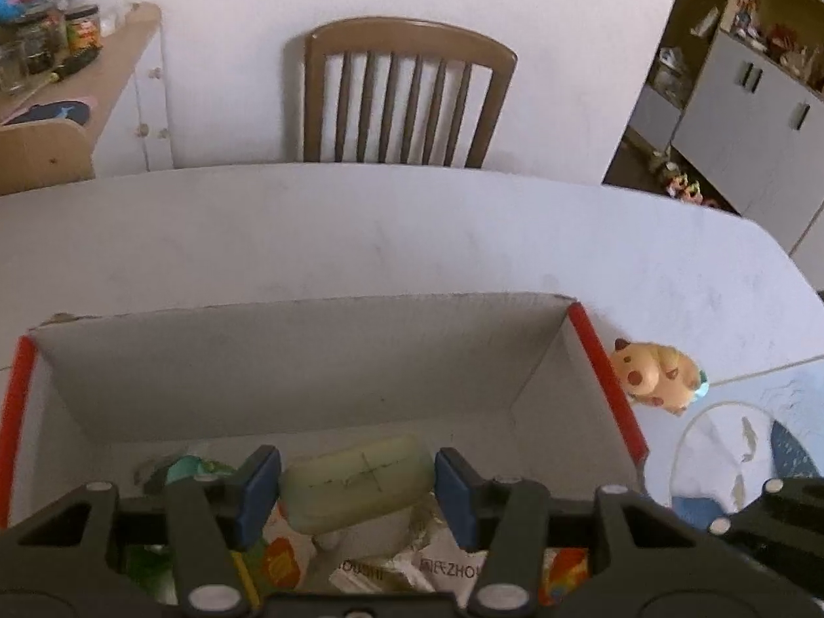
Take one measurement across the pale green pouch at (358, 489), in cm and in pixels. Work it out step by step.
True span ≈ 2.3 cm
Edge pixels: (349, 447), (366, 521)
Span in pixels = √((366 - 349)² + (521 - 447)²) = 76 px
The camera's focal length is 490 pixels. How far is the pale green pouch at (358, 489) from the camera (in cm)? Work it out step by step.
Depth = focal length · true span / span in pixels = 490 · 2.3 / 76 = 14.8 cm
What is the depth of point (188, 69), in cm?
90.6
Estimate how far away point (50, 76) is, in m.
0.542
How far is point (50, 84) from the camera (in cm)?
53.4
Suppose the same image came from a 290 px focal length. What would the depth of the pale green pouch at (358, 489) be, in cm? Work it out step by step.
Depth = focal length · true span / span in pixels = 290 · 2.3 / 76 = 8.8 cm
